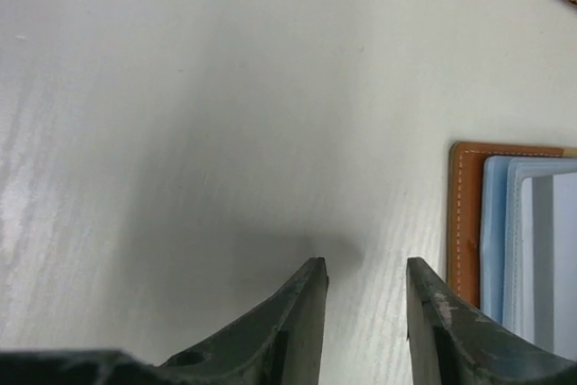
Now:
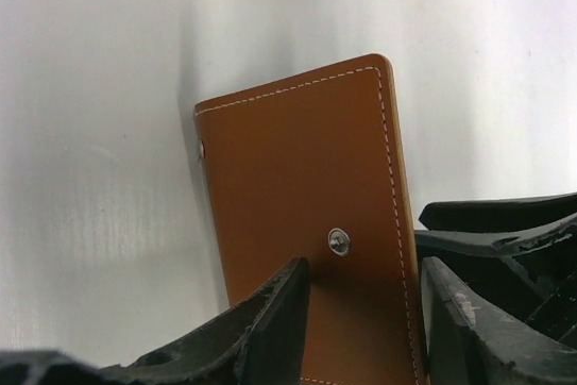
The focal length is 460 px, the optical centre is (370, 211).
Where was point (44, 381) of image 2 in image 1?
on the gripper
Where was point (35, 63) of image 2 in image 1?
[459, 116]
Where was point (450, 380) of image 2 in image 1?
on the gripper
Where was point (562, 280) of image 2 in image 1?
moved
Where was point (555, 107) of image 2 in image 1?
out of view
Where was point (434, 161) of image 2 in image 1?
out of view
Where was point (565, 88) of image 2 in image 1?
out of view
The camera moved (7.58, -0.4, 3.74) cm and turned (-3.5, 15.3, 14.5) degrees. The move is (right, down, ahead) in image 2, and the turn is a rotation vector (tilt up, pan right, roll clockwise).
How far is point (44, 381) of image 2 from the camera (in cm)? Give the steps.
Match in image 1: it moves with the camera, so can't triangulate
Depth ~ 3.3 cm
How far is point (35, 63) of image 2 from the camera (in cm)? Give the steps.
Match in image 1: (459, 116)
Lens distortion: small
Without the rotation = (459, 116) rotated by (3.5, -15.3, -14.5) degrees = (306, 83)
Parallax in x = 306 - 35 = 271 px
Pixels from centre = 306 - 370 = -64 px
Depth = (focal length * move right - pixels from centre * move ahead) / parallax = (460 * 7.58 - (-64) * 3.74) / 271 = (3486.8 - (-239.36)) / 271 = 3726.16 / 271 = 13.7 cm
